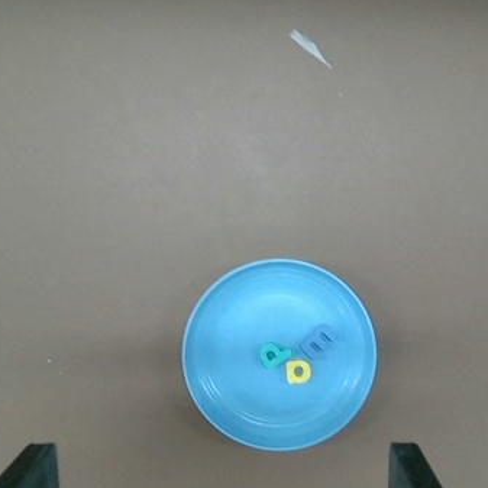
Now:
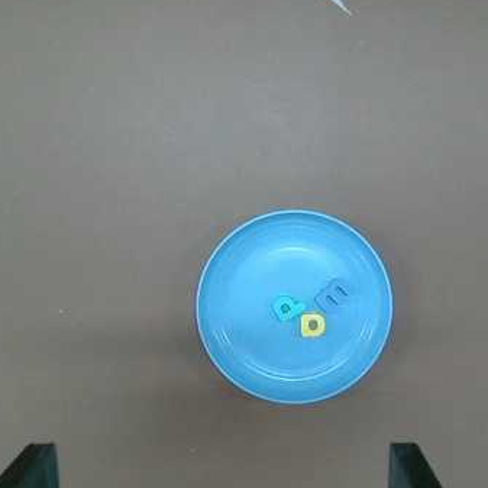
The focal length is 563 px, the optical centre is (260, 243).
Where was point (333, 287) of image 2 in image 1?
[318, 333]
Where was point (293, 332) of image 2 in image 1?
[279, 378]
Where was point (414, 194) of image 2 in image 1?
[396, 240]
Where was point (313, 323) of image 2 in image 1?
[298, 370]
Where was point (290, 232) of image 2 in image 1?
[274, 280]
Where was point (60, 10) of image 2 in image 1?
[46, 66]
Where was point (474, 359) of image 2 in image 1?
[459, 402]
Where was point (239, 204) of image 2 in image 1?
[224, 253]
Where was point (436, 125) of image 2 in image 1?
[416, 172]
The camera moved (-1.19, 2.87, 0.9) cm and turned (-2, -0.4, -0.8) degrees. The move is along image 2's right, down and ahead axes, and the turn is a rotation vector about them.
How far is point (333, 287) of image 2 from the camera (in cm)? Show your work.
In image 1: (318, 333)
Lens distortion: small
With the camera's turn undone = (318, 333) rotated by (2, 0.4, 0.8) degrees = (321, 314)
Parallax in y = 314 - 287 = 27 px
Pixels from centre = 314 - 243 = 71 px
Depth = (focal length · move down - pixels from centre · move ahead) / parallax = (563 · 2.87 - 71 · 0.9) / 27 = (1615.81 - 63.9) / 27 = 1551.91 / 27 = 57.5 cm
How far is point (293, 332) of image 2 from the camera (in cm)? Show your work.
In image 1: (279, 378)
Lens distortion: small
With the camera's turn undone = (279, 378) rotated by (2, 0.4, 0.8) degrees = (281, 358)
Parallax in y = 358 - 332 = 26 px
Pixels from centre = 358 - 243 = 115 px
Depth = (focal length · move down - pixels from centre · move ahead) / parallax = (563 · 2.87 - 115 · 0.9) / 26 = (1615.81 - 103.5) / 26 = 1512.31 / 26 = 58.2 cm
